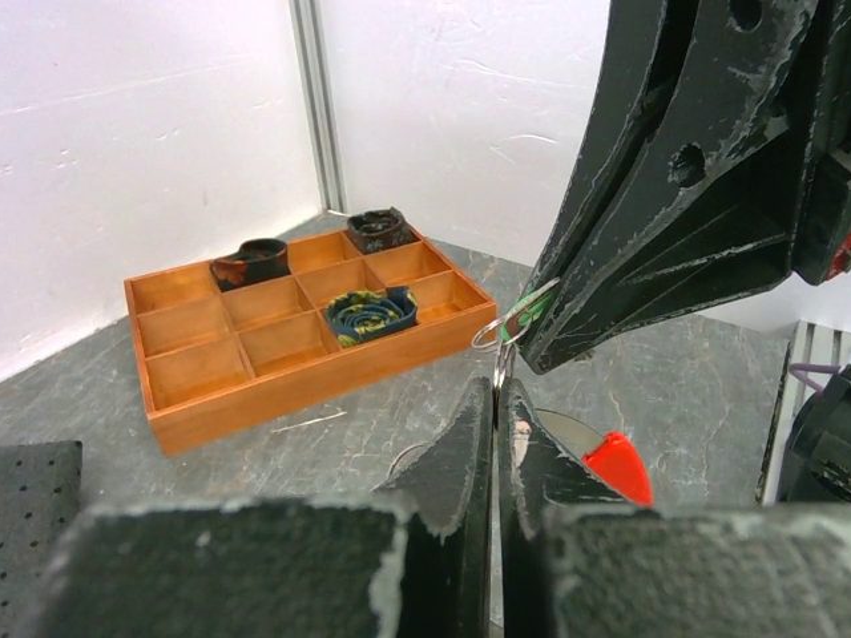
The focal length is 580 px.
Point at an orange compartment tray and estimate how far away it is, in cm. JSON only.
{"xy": [281, 378], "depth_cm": 52.7}
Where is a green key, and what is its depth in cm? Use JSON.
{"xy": [535, 305], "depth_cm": 16.2}
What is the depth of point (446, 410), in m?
0.562
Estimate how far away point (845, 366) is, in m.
0.381
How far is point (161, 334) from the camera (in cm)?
61.1
